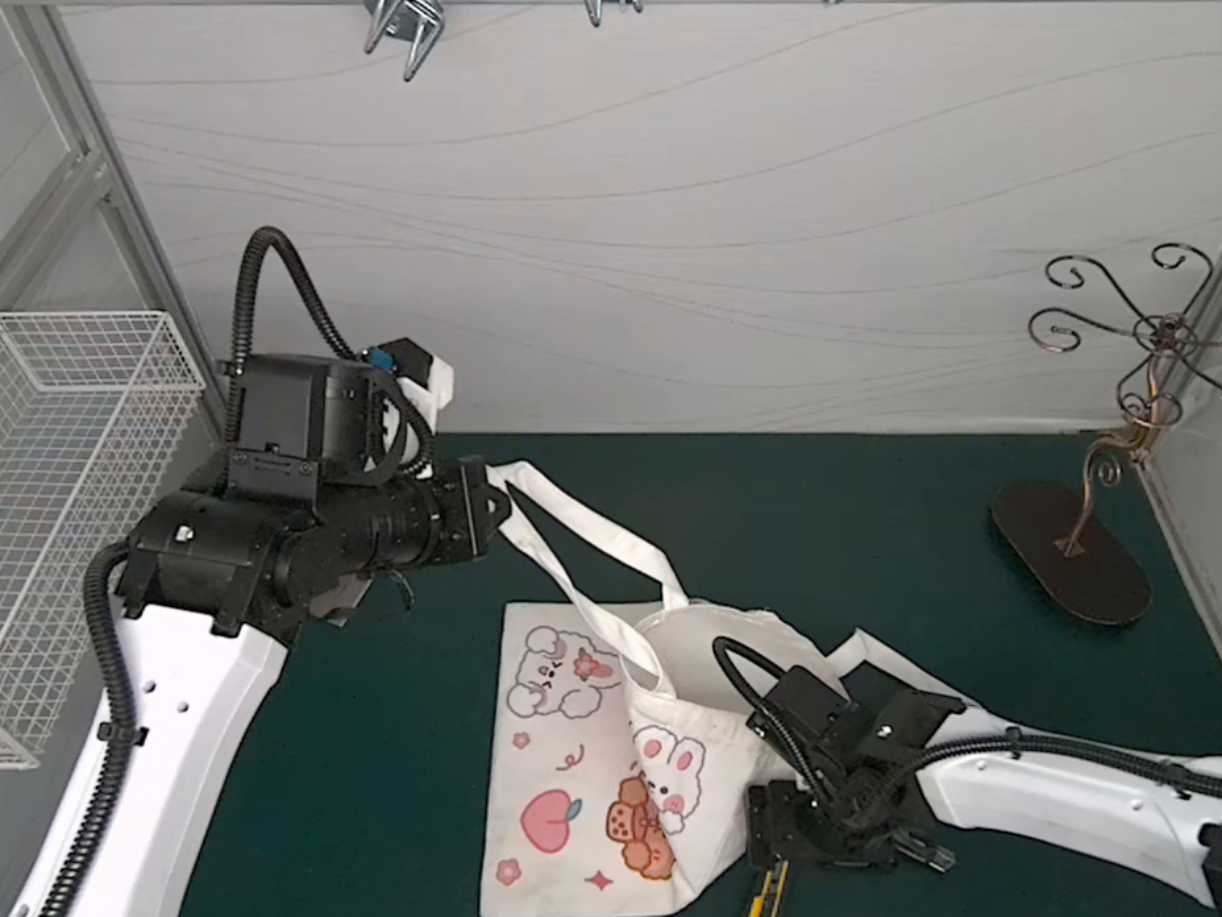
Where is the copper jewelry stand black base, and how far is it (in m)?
(1040, 527), 1.111 m
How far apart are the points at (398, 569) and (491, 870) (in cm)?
40.8
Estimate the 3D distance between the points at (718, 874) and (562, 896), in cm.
14.1
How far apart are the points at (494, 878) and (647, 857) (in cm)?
14.0
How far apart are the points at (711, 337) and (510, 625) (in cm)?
43.9
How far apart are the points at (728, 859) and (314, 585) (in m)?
0.50
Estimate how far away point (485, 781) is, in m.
0.93
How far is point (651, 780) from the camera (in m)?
0.82
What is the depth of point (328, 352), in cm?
59.7
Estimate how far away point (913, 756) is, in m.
0.59
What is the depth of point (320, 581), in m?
0.49
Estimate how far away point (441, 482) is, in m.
0.61
